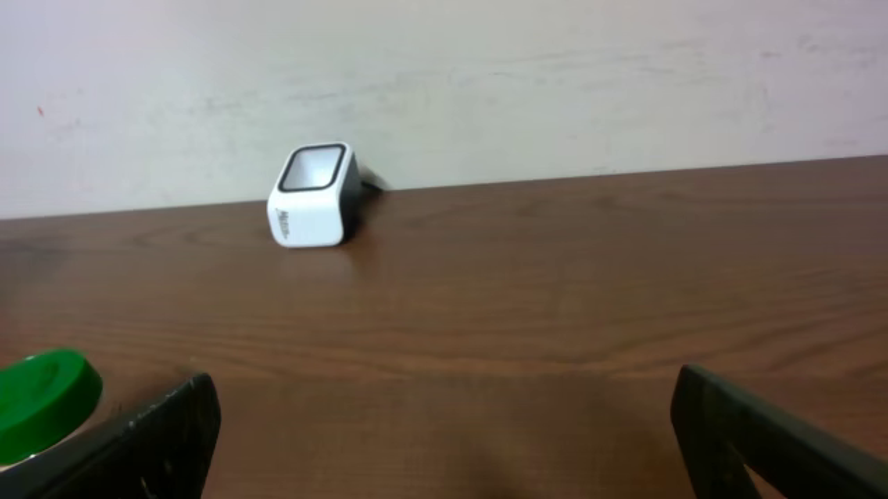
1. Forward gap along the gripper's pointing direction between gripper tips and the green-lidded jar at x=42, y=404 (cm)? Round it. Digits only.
11
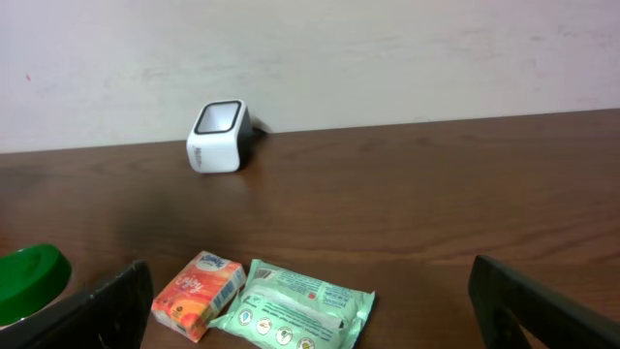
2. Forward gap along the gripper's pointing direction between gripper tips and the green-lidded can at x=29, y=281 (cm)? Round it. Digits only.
11
